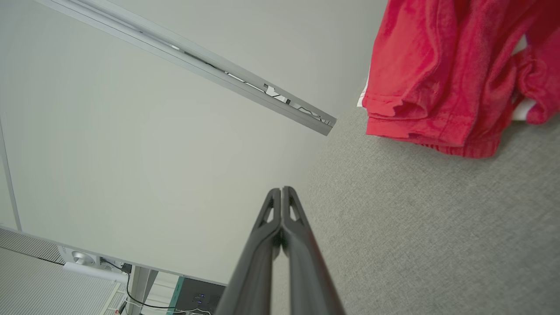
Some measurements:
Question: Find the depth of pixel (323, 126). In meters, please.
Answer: 0.729 m

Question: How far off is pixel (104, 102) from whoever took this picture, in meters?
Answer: 0.683 m

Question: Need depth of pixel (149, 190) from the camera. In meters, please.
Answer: 0.839 m

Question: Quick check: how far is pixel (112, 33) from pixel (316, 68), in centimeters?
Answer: 58.2 cm

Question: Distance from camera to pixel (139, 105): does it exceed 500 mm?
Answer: yes

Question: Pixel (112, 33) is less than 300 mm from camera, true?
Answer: no

